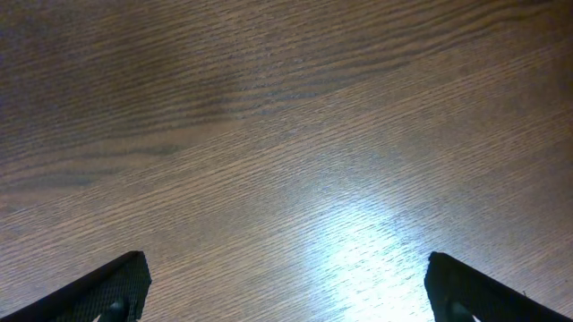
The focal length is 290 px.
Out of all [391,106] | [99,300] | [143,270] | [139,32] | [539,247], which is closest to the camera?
[99,300]

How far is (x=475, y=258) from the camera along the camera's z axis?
0.23 metres

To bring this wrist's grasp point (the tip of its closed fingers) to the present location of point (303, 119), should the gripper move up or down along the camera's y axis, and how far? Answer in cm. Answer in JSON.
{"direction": "up", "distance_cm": 6.2}

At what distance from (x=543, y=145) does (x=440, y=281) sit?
0.22m

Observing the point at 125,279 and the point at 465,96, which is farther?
the point at 465,96

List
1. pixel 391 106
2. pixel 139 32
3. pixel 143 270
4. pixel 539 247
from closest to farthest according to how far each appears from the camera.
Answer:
pixel 143 270
pixel 139 32
pixel 391 106
pixel 539 247

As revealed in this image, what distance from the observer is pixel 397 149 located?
0.680 ft

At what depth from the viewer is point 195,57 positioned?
0.18 metres

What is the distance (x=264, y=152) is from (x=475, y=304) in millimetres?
139

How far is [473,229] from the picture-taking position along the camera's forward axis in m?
0.23

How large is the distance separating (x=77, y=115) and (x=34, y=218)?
0.07 metres

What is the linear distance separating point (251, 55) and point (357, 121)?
0.08 metres

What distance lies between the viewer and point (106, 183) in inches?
6.81

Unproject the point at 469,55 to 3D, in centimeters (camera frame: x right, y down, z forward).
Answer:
(13.7, -7.7, 21.2)

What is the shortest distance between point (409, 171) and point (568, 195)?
0.496ft

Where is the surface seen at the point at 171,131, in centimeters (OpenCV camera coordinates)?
(-6.9, -1.8, 17.7)

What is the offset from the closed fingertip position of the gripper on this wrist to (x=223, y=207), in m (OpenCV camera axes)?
(-0.039, -0.004, 0.093)

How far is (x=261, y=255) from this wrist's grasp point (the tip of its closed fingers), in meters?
0.10

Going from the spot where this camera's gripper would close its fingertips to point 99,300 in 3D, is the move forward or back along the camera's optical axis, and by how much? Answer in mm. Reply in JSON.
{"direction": "back", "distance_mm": 23}

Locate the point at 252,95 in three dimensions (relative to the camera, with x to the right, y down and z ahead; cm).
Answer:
(-2.0, -4.1, 18.5)

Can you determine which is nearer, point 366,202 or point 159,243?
point 159,243

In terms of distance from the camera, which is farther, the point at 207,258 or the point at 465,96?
the point at 465,96

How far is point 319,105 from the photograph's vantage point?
19.4cm

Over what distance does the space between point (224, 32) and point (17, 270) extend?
0.611 ft

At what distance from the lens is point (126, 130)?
0.565 feet

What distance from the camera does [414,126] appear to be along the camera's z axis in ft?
0.68

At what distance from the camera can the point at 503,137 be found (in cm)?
22.4
